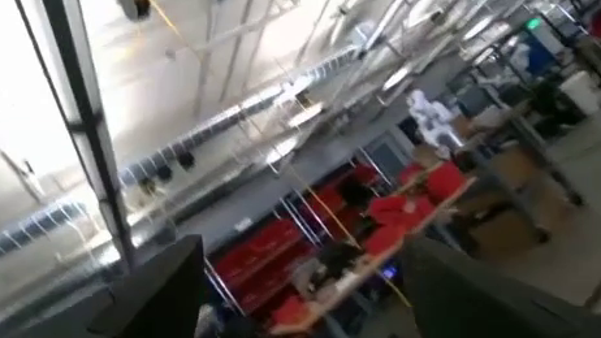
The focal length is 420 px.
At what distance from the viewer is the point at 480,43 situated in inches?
187.77

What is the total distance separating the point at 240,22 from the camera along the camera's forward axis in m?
3.579

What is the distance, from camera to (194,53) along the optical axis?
3462mm

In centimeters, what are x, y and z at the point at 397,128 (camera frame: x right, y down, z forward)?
(110.1, -47.0, 496.9)

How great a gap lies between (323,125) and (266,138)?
702 mm

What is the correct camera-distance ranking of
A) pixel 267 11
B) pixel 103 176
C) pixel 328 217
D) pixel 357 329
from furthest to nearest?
pixel 328 217 > pixel 267 11 > pixel 357 329 > pixel 103 176

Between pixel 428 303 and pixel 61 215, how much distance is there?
4.420 meters

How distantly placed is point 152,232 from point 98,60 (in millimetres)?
2304

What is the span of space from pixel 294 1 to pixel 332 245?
7.310 feet

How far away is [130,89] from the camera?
129.18 inches

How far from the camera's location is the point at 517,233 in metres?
3.517

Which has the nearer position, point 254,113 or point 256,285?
point 256,285

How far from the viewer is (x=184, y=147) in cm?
427.5

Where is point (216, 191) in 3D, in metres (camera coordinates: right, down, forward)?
(-0.982, 0.265, 4.798)

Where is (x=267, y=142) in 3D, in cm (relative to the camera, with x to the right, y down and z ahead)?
(-40.6, -31.5, 497.9)

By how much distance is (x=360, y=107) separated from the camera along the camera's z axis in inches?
198.50

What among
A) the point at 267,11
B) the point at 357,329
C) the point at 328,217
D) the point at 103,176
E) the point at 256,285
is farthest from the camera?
the point at 328,217

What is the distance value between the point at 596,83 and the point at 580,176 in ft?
3.421

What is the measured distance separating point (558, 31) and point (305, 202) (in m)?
3.143

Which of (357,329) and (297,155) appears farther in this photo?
(297,155)

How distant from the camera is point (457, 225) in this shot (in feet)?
12.810

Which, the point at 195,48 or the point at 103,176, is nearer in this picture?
the point at 103,176

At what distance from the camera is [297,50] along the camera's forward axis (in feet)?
14.992
